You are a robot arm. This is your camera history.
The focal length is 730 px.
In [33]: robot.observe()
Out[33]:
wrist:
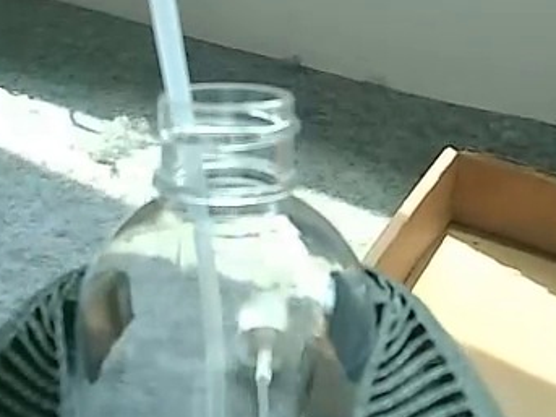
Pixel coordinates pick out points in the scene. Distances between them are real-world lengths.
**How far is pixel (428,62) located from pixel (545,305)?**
Approximately 20.4 cm

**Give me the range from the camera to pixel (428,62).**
Approximately 47.7 cm

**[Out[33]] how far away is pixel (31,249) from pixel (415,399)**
Approximately 27.8 cm

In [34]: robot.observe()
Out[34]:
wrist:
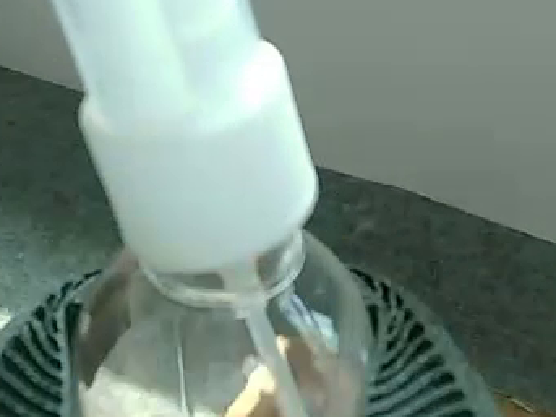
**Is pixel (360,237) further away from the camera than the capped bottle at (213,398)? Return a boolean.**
True

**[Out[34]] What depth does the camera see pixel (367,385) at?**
Approximately 10.0 cm

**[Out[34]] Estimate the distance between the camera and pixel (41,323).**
Approximately 10.6 cm

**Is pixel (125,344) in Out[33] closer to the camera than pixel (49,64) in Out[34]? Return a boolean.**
True

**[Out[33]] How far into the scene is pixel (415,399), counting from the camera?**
Approximately 9.5 cm

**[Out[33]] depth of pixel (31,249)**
Approximately 33.9 cm

